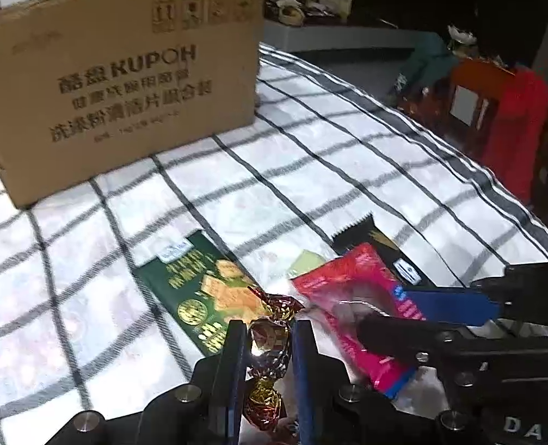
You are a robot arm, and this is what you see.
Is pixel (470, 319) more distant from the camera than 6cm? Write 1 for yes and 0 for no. 1
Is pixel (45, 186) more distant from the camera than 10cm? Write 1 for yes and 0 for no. 1
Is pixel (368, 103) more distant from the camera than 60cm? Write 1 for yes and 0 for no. 0
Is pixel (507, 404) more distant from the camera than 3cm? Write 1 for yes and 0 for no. 1
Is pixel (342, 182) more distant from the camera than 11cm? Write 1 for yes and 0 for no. 1
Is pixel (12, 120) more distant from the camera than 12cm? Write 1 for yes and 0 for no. 1
